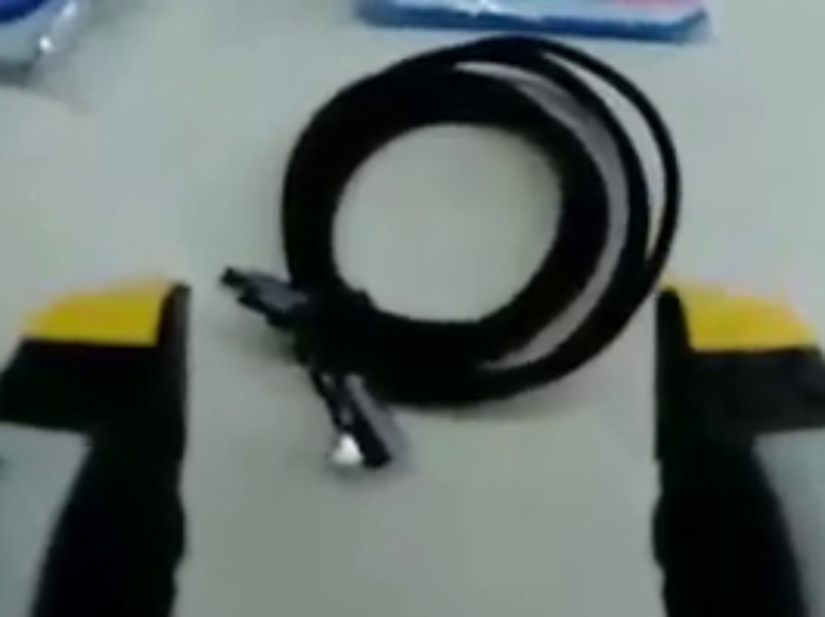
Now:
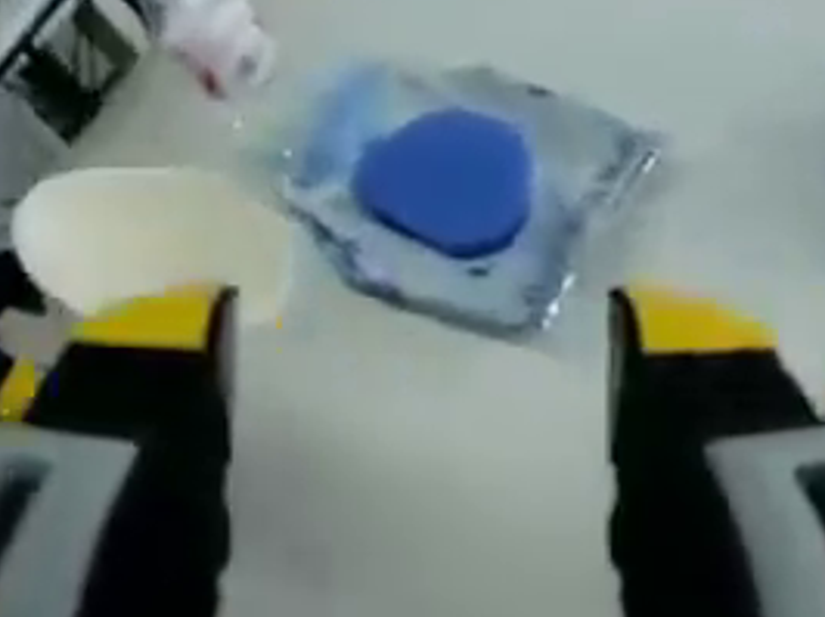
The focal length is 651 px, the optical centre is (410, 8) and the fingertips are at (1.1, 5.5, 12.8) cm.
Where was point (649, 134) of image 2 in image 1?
out of view
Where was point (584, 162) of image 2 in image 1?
out of view
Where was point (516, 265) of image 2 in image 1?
[38, 22]
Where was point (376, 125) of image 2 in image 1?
out of view
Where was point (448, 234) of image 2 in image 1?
out of view
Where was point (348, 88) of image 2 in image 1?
out of view
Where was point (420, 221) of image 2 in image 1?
out of view
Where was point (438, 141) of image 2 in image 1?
out of view
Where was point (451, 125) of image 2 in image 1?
out of view
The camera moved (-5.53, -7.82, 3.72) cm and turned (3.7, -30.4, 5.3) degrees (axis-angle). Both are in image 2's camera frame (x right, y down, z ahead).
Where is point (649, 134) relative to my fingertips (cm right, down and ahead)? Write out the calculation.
Match in image 1: out of view, so can't triangulate
Estimated depth: about 26.0 cm
Right of the camera: about 10.2 cm
Down from the camera: about 5.4 cm
From the fingertips = (right, down, depth) - fingertips = (10.2, 5.4, 26.0) - (1.1, 5.5, 12.8) = (9.1, -0.1, 13.2) cm
Between the fingers? no
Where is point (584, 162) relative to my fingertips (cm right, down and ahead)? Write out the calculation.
Match in image 1: out of view, so can't triangulate
Estimated depth: about 27.7 cm
Right of the camera: about 7.7 cm
Down from the camera: about 6.9 cm
From the fingertips = (right, down, depth) - fingertips = (7.7, 6.9, 27.7) - (1.1, 5.5, 12.8) = (6.6, 1.4, 14.9) cm
Between the fingers? no
